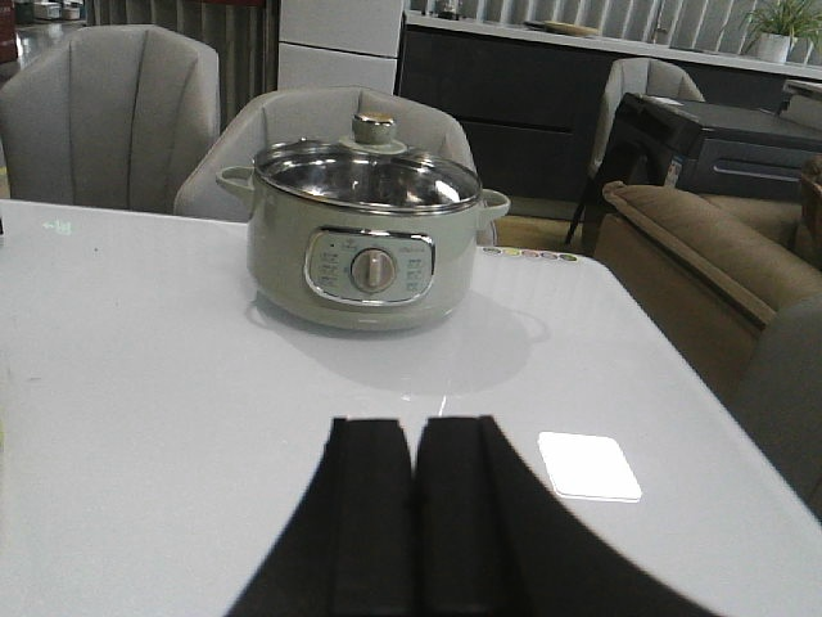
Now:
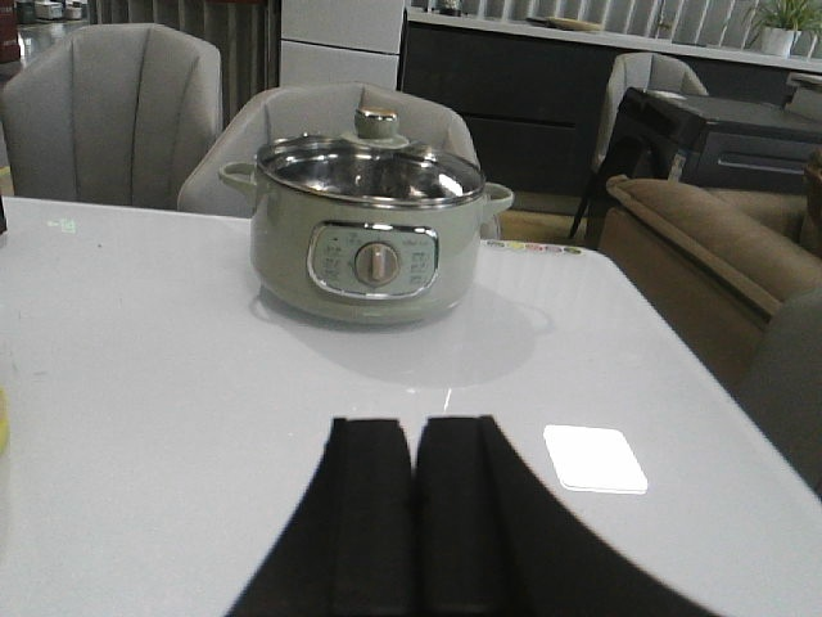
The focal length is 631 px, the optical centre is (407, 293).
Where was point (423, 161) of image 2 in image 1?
[420, 166]
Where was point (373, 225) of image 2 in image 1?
[369, 231]
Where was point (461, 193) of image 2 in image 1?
[458, 199]
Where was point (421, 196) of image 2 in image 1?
[418, 202]
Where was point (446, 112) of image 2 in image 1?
[443, 117]
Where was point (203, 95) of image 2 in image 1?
[201, 98]
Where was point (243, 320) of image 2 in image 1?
[239, 326]
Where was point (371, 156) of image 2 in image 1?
[369, 161]
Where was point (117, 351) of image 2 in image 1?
[112, 356]
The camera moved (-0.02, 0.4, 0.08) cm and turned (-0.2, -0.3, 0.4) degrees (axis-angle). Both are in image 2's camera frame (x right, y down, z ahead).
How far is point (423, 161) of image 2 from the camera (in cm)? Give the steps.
Same point in image 1: (420, 166)
Lens distortion: small
Without the rotation = (420, 166) rotated by (0.2, 0.3, -0.4) degrees = (422, 164)
Parallax in y = 164 - 161 = 3 px, too small to triangulate
Depth: about 62.7 cm
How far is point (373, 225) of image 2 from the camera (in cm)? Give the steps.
Same point in image 1: (369, 231)
Lens distortion: small
Without the rotation = (369, 231) rotated by (0.2, 0.3, -0.4) degrees = (372, 229)
Parallax in y = 229 - 225 = 4 px, too small to triangulate
Depth: about 56.4 cm
